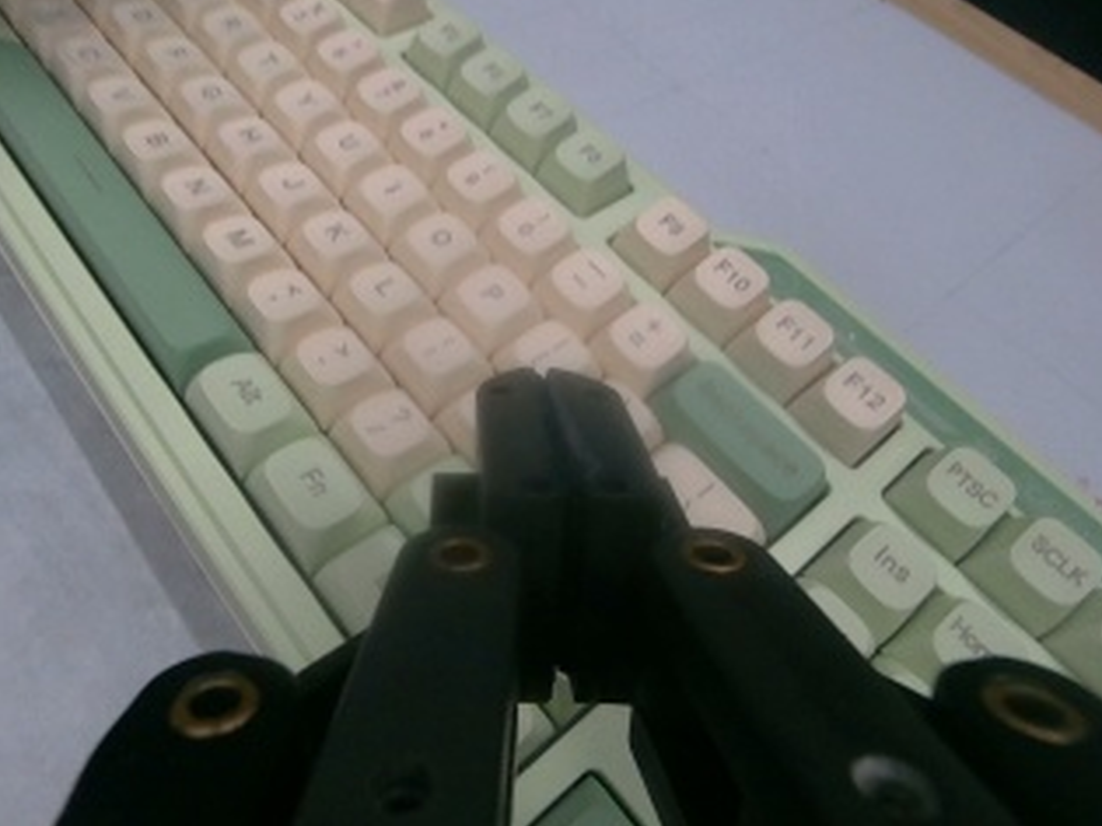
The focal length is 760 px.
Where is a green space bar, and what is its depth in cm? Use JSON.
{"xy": [187, 334], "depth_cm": 15.1}
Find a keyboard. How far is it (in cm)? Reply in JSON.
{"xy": [323, 222], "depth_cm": 17.2}
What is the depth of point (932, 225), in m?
0.260
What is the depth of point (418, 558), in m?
0.071
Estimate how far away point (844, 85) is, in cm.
30.1
